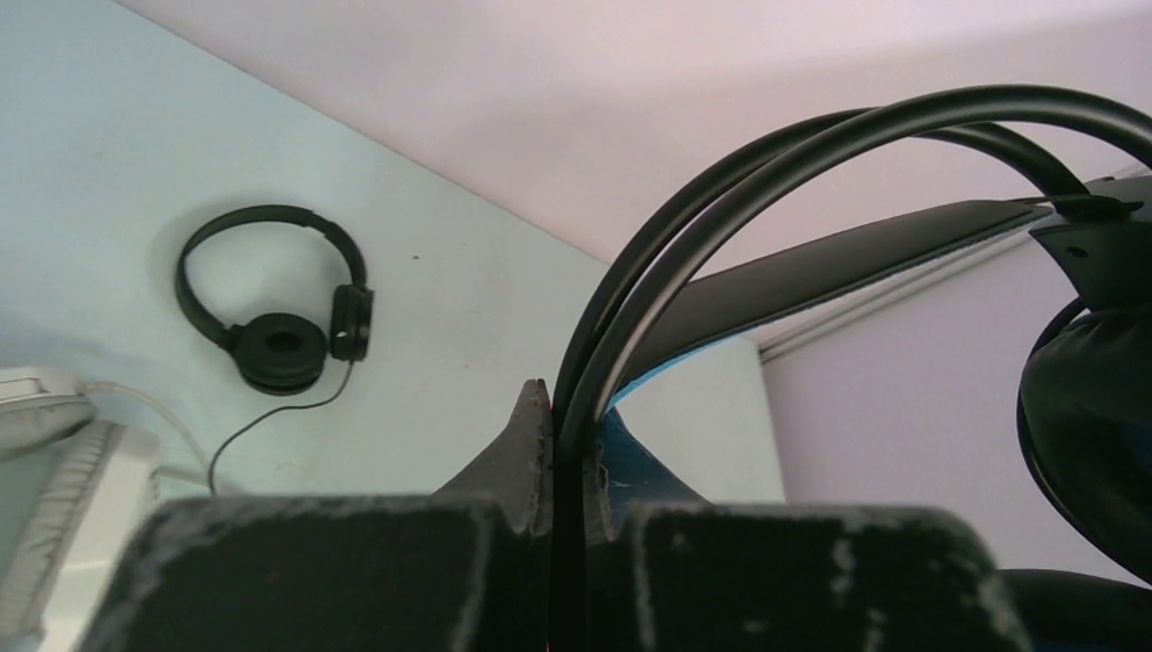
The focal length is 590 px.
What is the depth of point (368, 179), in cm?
65.6
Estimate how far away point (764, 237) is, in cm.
83.5
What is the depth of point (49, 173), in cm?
45.3
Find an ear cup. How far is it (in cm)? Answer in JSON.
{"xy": [281, 345], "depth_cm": 48.0}
